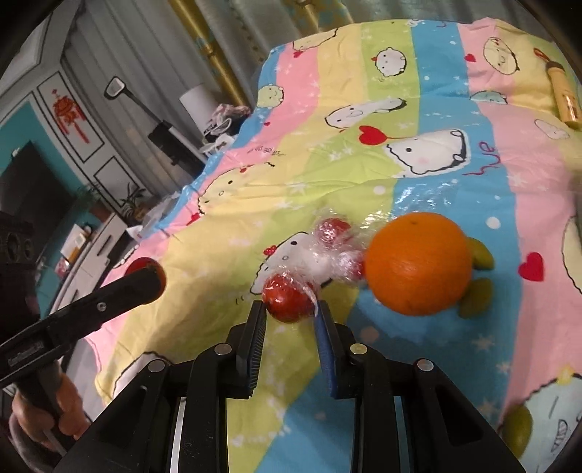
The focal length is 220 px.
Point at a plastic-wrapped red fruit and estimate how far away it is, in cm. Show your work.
Position in the image: (288, 297)
Edges: (268, 280), (301, 319)
Size in pixels = sqrt((301 - 268)^2 + (319 - 280)^2) = 51 px
Real size ≈ 2.9 cm
Distance from the camera = focal length * real size / size in pixels = 220 * 2.9 / 51 = 12.5 cm
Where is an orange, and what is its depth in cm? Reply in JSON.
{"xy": [418, 263], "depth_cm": 9.5}
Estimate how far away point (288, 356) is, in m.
0.135
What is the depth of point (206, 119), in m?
0.966
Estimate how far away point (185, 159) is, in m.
1.198
